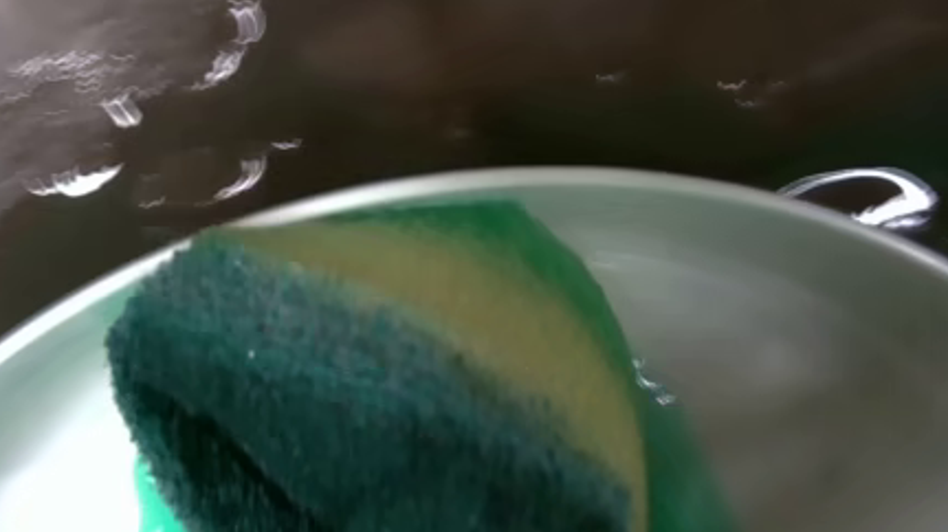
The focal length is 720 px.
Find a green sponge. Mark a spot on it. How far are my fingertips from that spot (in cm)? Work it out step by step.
Where the fingertips would meet: at (380, 524), depth: about 9.5 cm
Green sponge: at (416, 453), depth: about 6.7 cm
Ahead = object depth - fingertip depth = 6.7 - 9.5 = -2.8 cm
Right of the fingertips: about 0.4 cm
Down from the fingertips: about -1.7 cm
Total distance = sqrt(ahead^2 + right^2 + down^2) = sqrt((-2.8)^2 + 0.4^2 + (-1.7)^2) = 3.3 cm
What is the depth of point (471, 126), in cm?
8.7
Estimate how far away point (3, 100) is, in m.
0.08
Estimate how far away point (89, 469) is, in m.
0.09
